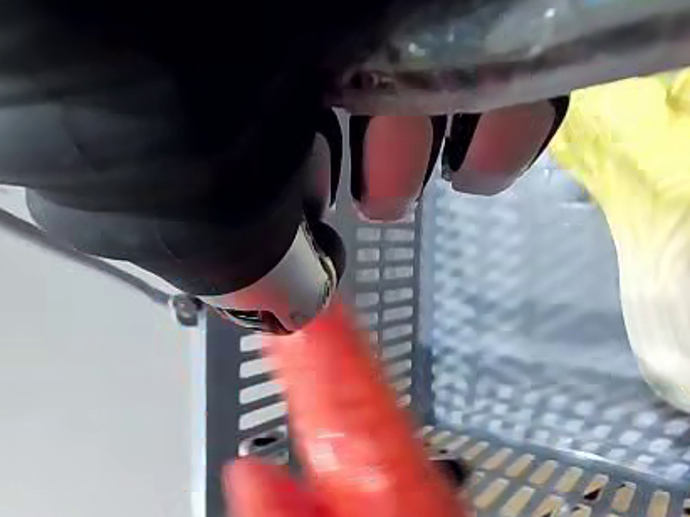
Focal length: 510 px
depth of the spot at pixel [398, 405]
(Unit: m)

0.185

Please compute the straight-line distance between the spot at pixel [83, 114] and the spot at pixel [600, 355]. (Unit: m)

0.339

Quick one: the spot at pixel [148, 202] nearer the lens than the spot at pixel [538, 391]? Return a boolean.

True

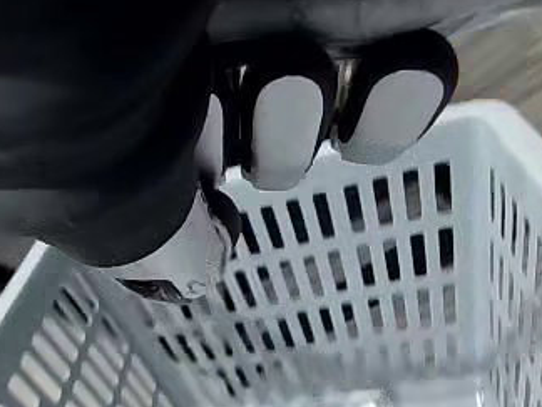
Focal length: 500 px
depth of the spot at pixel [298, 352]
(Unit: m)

0.373

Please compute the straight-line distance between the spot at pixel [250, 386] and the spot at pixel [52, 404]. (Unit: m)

0.166

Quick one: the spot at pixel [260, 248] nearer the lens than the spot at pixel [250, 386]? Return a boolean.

True

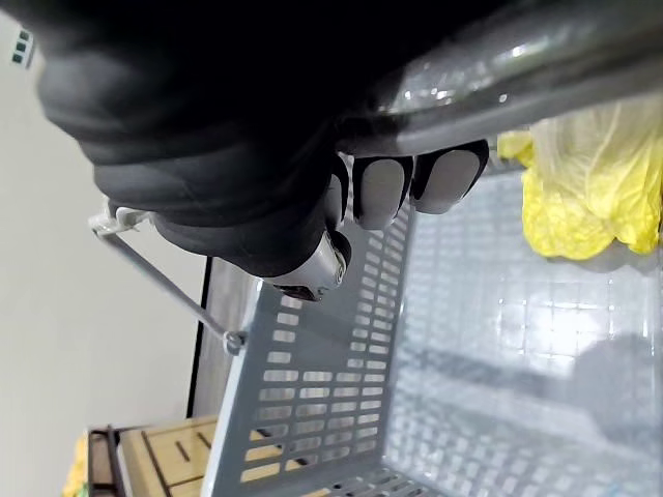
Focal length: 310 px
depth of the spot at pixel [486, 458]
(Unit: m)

0.252

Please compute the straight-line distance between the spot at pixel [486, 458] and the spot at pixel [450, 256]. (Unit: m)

0.176

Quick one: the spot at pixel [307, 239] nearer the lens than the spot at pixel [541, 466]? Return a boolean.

True

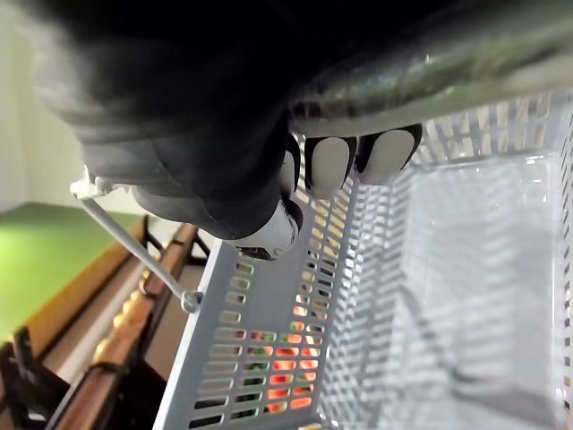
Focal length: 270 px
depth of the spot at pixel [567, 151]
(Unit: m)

0.204

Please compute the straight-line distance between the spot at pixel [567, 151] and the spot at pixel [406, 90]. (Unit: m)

0.243

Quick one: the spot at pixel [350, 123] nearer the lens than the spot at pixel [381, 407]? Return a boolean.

True

